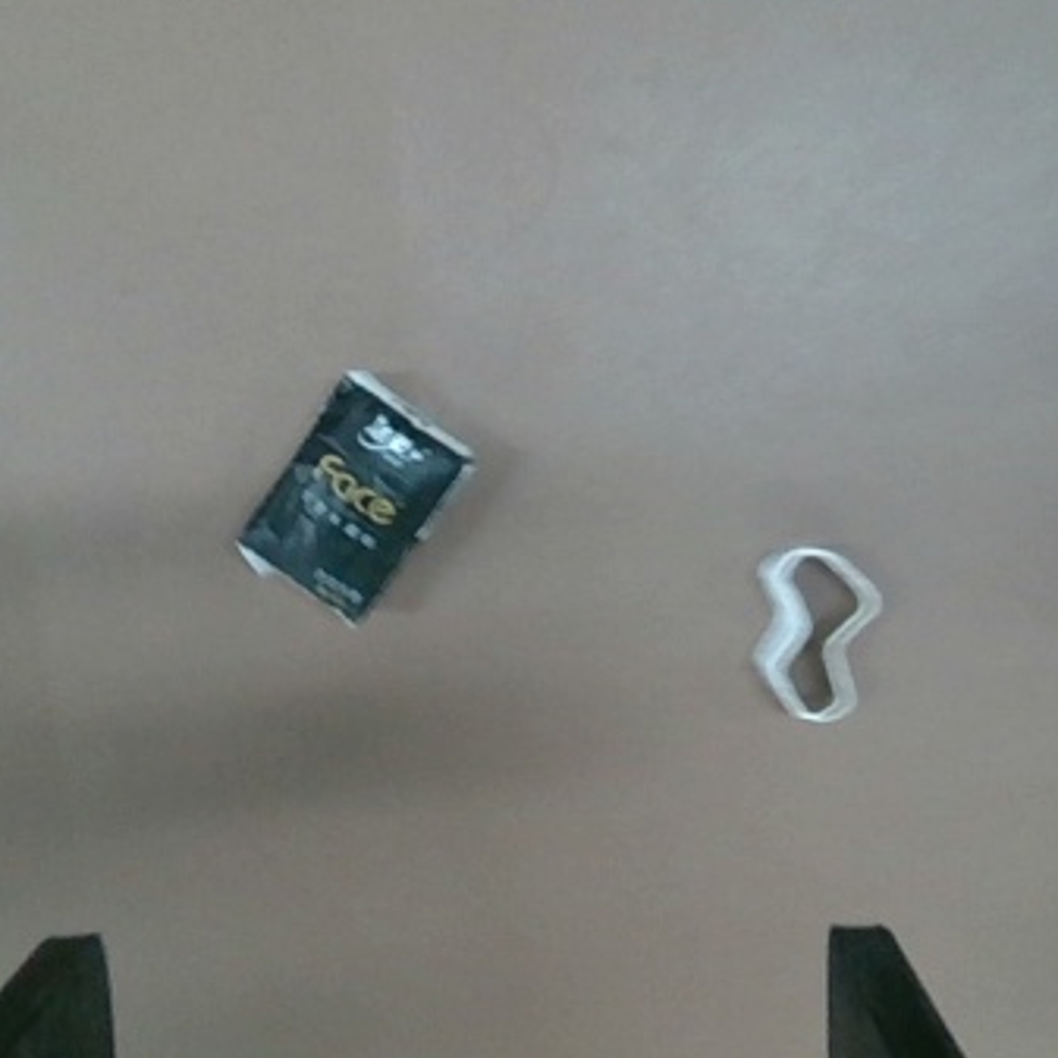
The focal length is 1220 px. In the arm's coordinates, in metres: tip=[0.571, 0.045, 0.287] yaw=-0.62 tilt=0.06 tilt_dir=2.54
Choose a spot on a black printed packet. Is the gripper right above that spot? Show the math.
Black printed packet: pixel (372, 475)
Where the gripper would land: (560, 579)
Offset right in the picture ≈ -0.066 m
Offset up in the picture ≈ 0.041 m
Picture right, in the arm's axes = (cos(yaw), sin(yaw)) = (cos(-0.62), sin(-0.62)) = (0.814, -0.581)
Picture up, in the arm's axes = (-sin(yaw), cos(yaw)) = (0.581, 0.814)
Move = offset right · picture right + offset up · picture up = -0.066 · (0.814, -0.581) + 0.041 · (0.581, 0.814) = (-0.030, 0.072) m
Target = tip + move = (0.571, 0.045) + (-0.030, 0.072) = (0.541, 0.117) m
Length of the move = √((-0.030)² + 0.072²) = 0.078 m
Lined up (within 0.02 m)? 0.078 ≥ 0.02, so no
